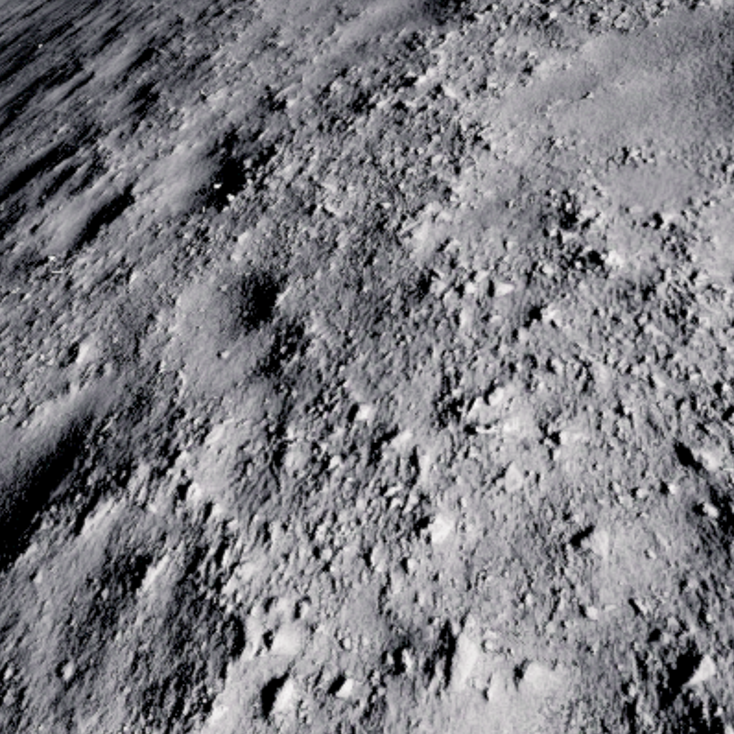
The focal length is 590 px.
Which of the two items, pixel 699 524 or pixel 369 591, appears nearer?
pixel 699 524

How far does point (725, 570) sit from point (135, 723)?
1.74 m

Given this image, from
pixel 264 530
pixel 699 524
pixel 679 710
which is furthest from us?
pixel 264 530

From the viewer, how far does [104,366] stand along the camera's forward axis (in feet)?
9.79

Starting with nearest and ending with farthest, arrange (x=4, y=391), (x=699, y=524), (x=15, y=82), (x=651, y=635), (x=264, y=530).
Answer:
(x=651, y=635) < (x=699, y=524) < (x=264, y=530) < (x=4, y=391) < (x=15, y=82)

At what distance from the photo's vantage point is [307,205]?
10.6ft

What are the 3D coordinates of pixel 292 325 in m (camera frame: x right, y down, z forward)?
(-0.33, -0.19, 2.65)

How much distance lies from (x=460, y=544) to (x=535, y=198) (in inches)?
62.4

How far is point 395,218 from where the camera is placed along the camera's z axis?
287cm

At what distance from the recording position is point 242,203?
139 inches

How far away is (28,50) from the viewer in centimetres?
1096

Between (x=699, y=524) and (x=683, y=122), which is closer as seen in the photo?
(x=699, y=524)

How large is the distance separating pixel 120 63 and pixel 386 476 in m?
7.07

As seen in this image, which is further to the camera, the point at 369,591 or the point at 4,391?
the point at 4,391

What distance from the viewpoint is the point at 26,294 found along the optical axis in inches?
150

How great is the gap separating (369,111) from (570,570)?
9.84 ft

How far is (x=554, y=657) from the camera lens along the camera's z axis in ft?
5.11

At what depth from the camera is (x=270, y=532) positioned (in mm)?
2055

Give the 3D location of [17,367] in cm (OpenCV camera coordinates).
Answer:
(-194, 0, 327)

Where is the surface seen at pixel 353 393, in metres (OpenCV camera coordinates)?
(-0.05, 0.10, 2.29)

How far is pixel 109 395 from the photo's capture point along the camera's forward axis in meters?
2.81

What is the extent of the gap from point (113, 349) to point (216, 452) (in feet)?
3.59

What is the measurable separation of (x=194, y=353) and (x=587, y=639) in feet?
6.55
